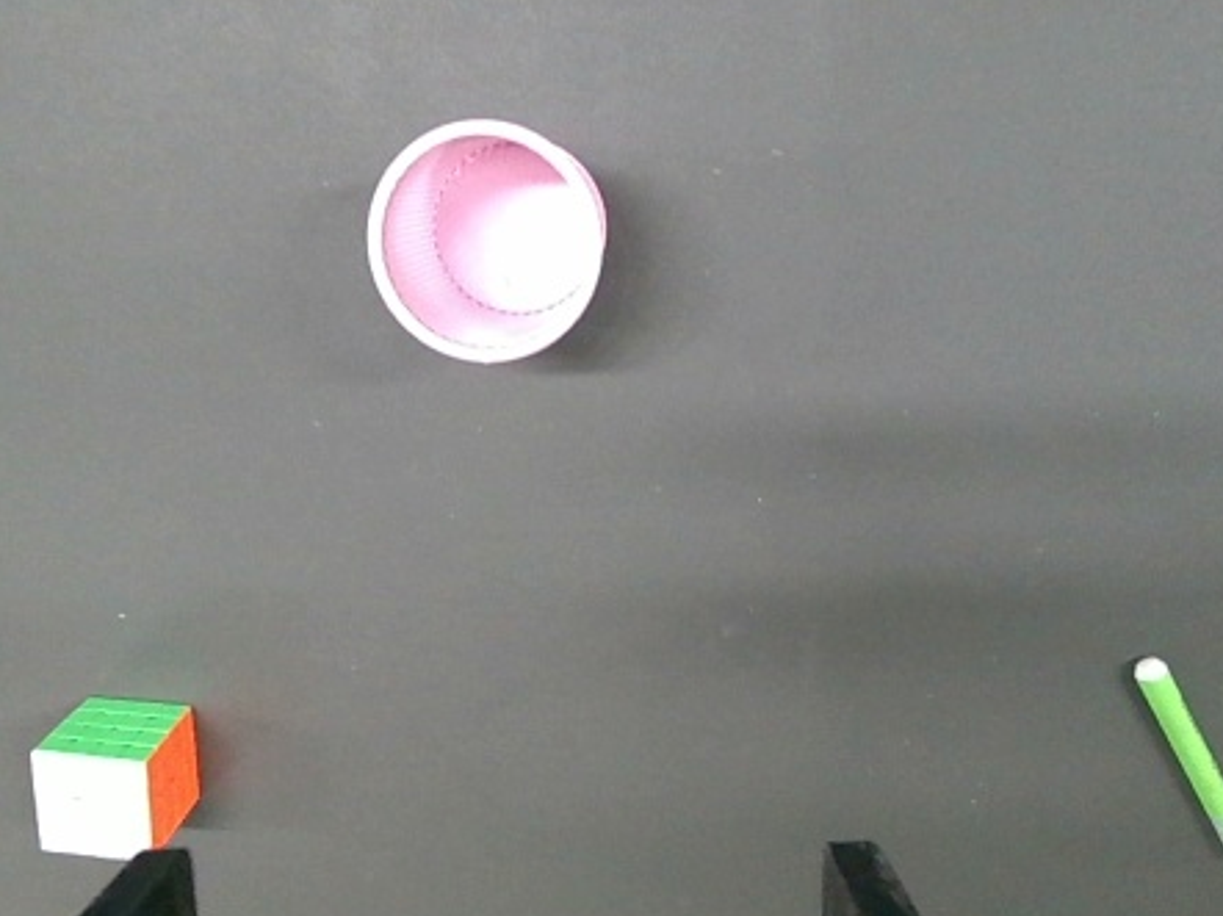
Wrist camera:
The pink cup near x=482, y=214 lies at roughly 0.493 m from the camera.
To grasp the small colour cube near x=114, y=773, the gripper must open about 0.082 m.
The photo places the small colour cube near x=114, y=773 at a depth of 0.542 m.
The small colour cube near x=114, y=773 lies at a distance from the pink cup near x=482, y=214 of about 0.334 m.
